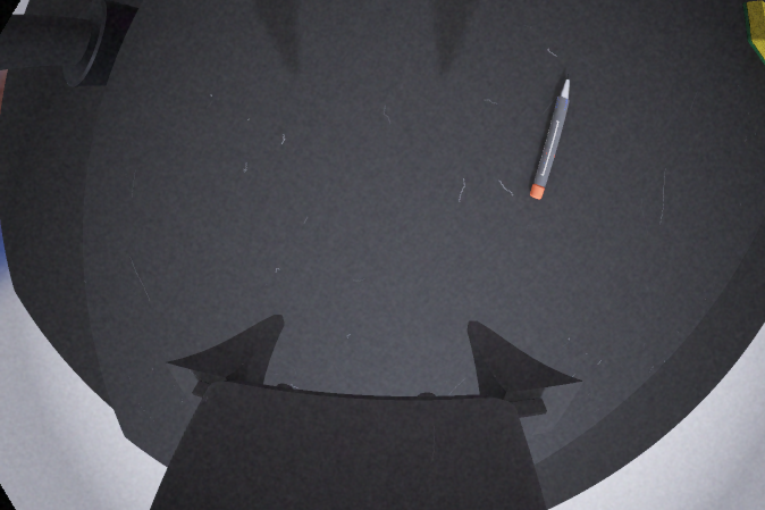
The distance separating the surface at (417, 76) from the fingertips is fourteen centimetres.
To line up with the surface at (178, 402), the gripper must shift left.
To line the gripper up with the surface at (282, 55) in its own frame, it must move thirteen centimetres up.
Aiming the tool tip at the pen without moving forward requires eleven centimetres right and seven centimetres up.
From the lens, the surface at (178, 402) is about twenty-eight centimetres away.
